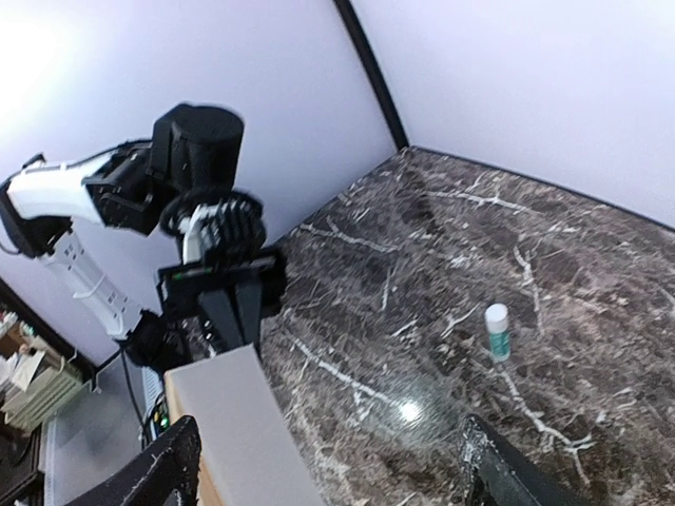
[request] When the small white bottle located at (496,313) is pulled away from the marble located at (378,363), which side of the small white bottle located at (496,313) goes first, right or left?
[reply] Right
[request] Should a gripper that must stay clear of the marble located at (378,363) avoid moving left from the small white bottle located at (496,313), as seen by the camera?
[reply] Yes
